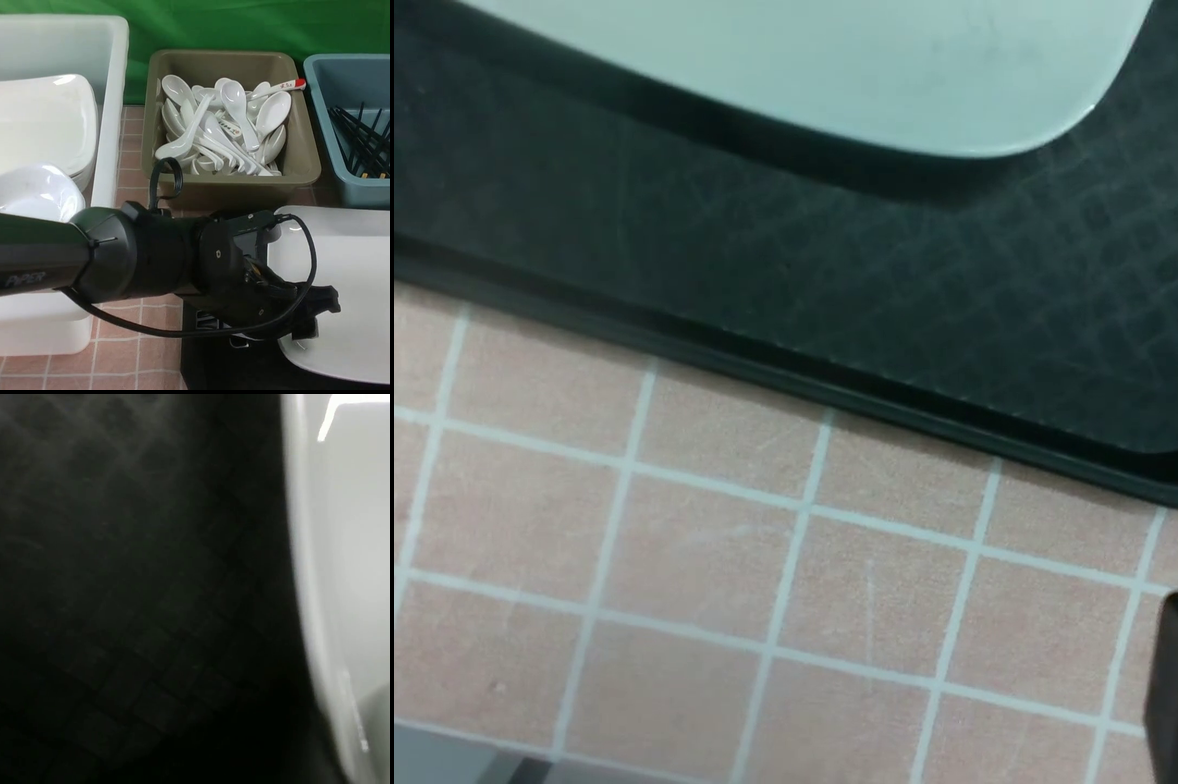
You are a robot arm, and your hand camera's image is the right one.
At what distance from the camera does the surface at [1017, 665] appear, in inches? 10.9 in
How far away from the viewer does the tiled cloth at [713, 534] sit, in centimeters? 27.2 cm
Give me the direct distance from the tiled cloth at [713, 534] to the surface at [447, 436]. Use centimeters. 7.4 cm
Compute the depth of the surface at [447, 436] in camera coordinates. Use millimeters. 268 mm
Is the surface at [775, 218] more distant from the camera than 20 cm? yep
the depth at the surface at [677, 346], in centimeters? 26.6 cm
